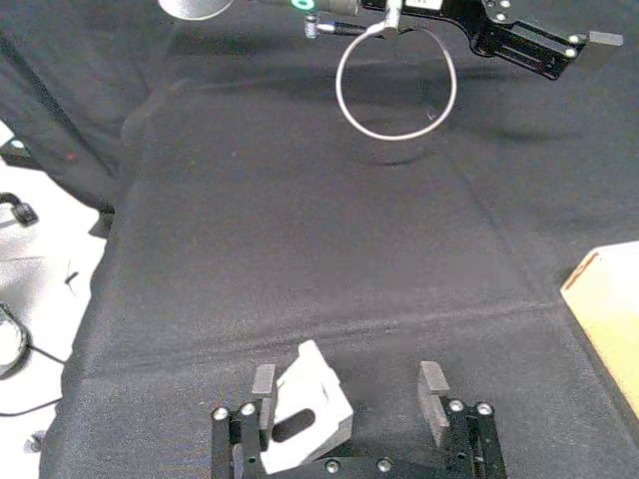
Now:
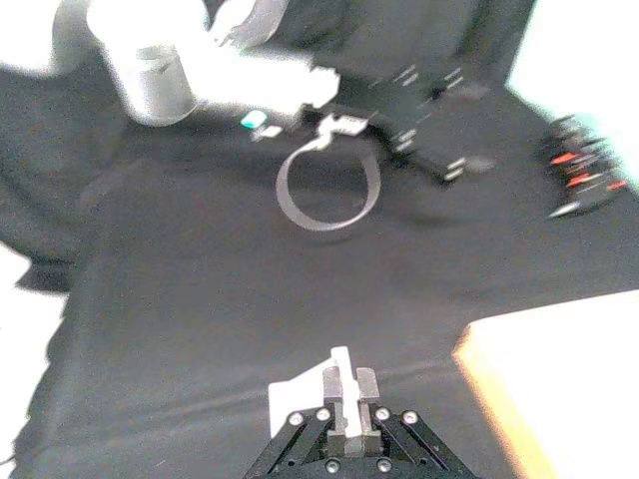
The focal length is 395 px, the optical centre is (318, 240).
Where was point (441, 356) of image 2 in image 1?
[548, 293]
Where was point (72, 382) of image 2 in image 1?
[108, 313]
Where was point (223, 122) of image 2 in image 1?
[270, 37]
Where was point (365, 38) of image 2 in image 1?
out of view
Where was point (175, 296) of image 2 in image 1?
[218, 223]
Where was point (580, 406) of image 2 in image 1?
out of view
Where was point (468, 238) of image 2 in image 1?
[573, 154]
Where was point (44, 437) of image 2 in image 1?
[80, 369]
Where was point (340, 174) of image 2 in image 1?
[408, 86]
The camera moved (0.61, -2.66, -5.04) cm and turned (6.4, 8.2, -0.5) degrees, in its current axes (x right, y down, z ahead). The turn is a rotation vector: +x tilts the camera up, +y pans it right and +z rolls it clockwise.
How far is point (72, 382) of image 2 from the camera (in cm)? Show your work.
Match in image 1: (108, 313)
Lens distortion: small
Without the rotation = (108, 313) rotated by (-6.4, -8.2, 0.5) degrees = (20, 367)
Disparity in x = 20 - 72 = -52 px
Pixels from centre = 20 - 318 = -298 px
Depth = (focal length * move right - pixels from centre * move ahead) / disparity = (395 * 0.61 - (-298) * (-5.04)) / (-52) = (240.95 - 1501.92) / (-52) = -1260.97 / (-52) = 24.2 cm
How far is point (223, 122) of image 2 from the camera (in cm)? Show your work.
Match in image 1: (270, 37)
Lens distortion: small
Without the rotation = (270, 37) rotated by (-6.4, -8.2, 0.5) degrees = (217, 85)
Disparity in y = 85 - 122 = -37 px
Pixels from centre = 85 - 240 = -155 px
Depth = (focal length * move down - pixels from centre * move ahead) / disparity = (395 * (-2.66) - (-155) * (-5.04)) / (-37) = (-1050.7 - 781.2) / (-37) = -1831.9 / (-37) = 49.5 cm
